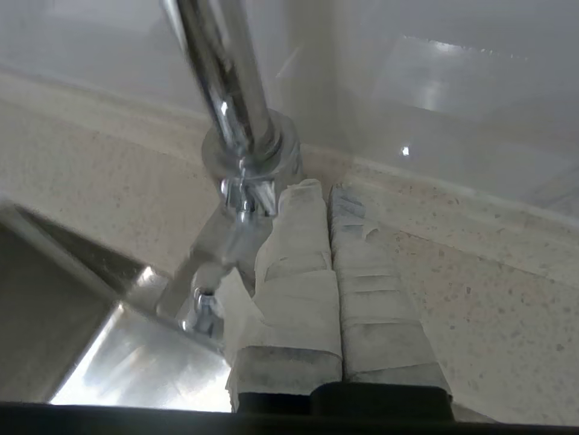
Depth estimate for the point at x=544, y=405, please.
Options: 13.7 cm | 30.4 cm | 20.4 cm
20.4 cm
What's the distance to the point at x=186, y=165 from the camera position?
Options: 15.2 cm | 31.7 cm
31.7 cm
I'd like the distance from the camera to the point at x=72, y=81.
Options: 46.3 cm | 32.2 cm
32.2 cm
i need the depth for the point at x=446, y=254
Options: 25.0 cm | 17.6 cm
25.0 cm
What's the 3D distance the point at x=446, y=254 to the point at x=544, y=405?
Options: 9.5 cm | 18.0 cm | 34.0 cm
9.5 cm
